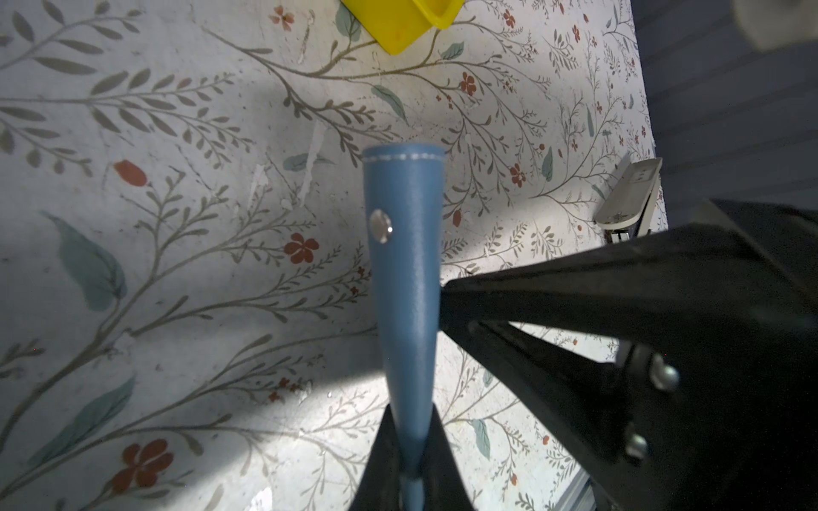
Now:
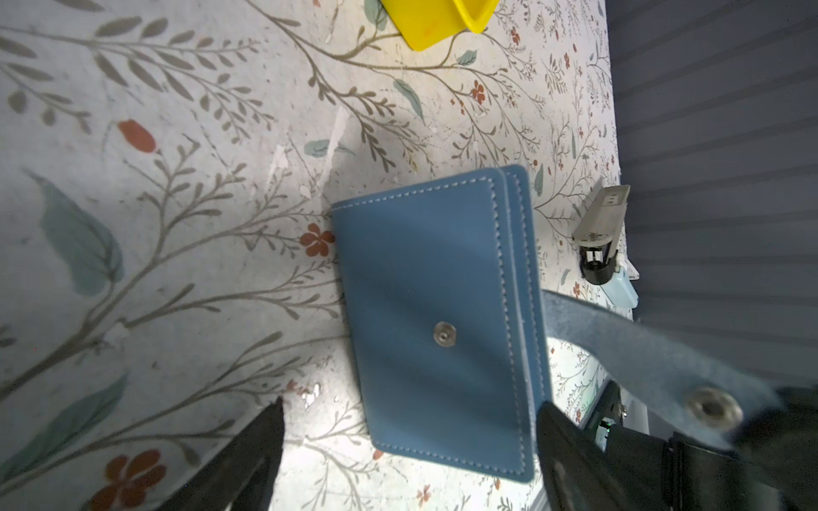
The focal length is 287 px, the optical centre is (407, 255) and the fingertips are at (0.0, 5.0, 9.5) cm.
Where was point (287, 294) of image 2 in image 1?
[274, 300]
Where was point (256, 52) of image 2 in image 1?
[231, 83]
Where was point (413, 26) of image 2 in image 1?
[384, 31]
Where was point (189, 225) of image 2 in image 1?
[180, 245]
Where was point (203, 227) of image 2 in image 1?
[193, 246]
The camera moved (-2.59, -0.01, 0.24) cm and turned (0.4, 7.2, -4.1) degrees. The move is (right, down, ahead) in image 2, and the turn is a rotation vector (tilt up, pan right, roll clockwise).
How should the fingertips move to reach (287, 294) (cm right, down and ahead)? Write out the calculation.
Match in image 1: (274, 300)
Lens distortion: small
Corrected for the turn = (274, 300) rotated by (-0.4, -7.2, 4.1) degrees = (224, 294)
Parallax in x = 224 − 287 = -63 px
Pixels from centre = 224 − 407 = -183 px
Depth = (focal length × move right − pixels from centre × move ahead) / parallax = (287 × (-2.59) − (-183) × 0.24) / (-63) = (-743.33 − (-43.92)) / (-63) = -699.41 / (-63) = 11.1 cm
Right of the camera = (x − centre x) × depth / focal length = (287 − 407) × 11.1 / 287 = -4.6 cm
Down from the camera = (y − centre y) × depth / focal length = (294 − 255) × 11.1 / 287 = 1.5 cm
Offset = (right, down, depth) − fingertips = (-4.6, 1.5, 11.1) − (0.0, 5.0, 9.5) = (-4.6, -3.5, 1.6) cm
Between the fingers? no
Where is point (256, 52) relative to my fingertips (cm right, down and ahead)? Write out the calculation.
Match in image 1: (231, 83)
Lens distortion: small
Corrected for the turn = (231, 83) rotated by (-0.4, -7.2, 4.1) degrees = (192, 56)
Parallax in x = 192 − 256 = -64 px
Pixels from centre = 192 − 407 = -215 px
Depth = (focal length × move right − pixels from centre × move ahead) / parallax = (287 × (-2.59) − (-215) × 0.24) / (-64) = (-743.33 − (-51.6)) / (-64) = -691.73 / (-64) = 10.8 cm
Right of the camera ≈ -5.7 cm
Down from the camera ≈ -7.2 cm
Offset = (right, down, depth) − fingertips = (-5.7, -7.2, 10.8) − (0.0, 5.0, 9.5) = (-5.7, -12.2, 1.3) cm
Between the fingers? no
